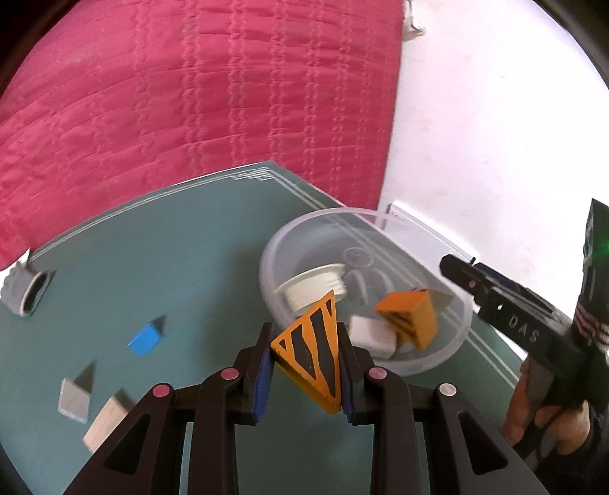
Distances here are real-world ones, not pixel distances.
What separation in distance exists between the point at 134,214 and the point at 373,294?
1.356 ft

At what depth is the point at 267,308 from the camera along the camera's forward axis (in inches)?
8.79

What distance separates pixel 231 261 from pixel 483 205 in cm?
75.2

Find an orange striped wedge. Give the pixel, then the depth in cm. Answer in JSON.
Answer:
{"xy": [409, 318], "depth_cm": 16.1}

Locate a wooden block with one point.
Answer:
[107, 423]

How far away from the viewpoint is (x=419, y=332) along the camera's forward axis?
0.161 metres

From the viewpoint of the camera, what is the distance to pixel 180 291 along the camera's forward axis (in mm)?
227

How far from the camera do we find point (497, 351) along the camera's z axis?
191 mm

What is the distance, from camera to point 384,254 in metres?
0.295

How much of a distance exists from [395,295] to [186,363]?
0.193 metres

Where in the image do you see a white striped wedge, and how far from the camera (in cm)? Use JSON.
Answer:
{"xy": [371, 337], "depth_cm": 18.0}

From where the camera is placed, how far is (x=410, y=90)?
1.917 ft

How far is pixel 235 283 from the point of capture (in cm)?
24.4

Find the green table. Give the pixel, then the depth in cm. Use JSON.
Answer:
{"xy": [190, 248], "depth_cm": 27.9}

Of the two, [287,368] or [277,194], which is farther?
[277,194]

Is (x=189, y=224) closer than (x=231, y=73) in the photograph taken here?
Yes

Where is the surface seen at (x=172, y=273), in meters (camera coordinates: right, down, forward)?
(-0.158, 0.007, 0.245)

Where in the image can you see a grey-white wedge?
(76,394)

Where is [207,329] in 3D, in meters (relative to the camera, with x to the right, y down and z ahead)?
(-0.092, 0.058, 0.200)

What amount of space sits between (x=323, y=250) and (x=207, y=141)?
14.57 inches

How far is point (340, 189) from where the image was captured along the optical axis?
735 mm

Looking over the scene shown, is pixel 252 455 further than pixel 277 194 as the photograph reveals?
No

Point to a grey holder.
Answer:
[27,291]
